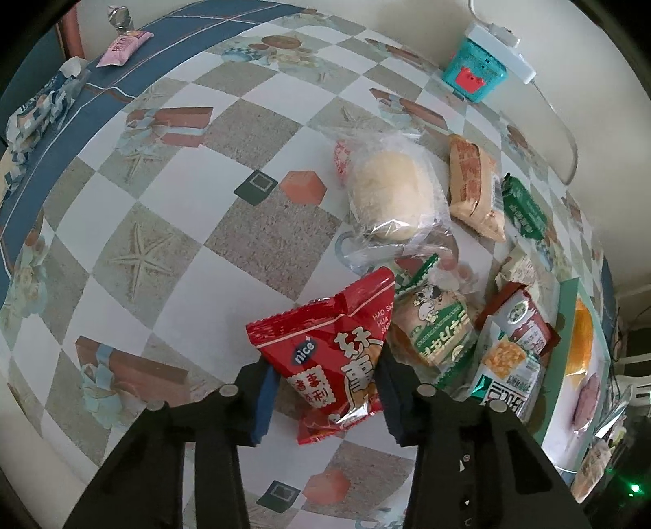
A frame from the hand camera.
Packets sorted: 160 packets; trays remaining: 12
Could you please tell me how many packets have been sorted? 160 packets
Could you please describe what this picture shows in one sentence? A black two-fingered gripper is at a red snack packet on a table with a checkered, starfish-patterned cover, with various other packaged foods nearby.
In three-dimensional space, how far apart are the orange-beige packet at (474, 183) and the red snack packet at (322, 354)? 17.7 centimeters
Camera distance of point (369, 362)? 10.3 centimeters
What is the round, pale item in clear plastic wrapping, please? It looks like a wrapped bun.
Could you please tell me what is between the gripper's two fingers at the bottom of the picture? A red snack packet
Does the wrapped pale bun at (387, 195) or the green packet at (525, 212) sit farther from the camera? the green packet
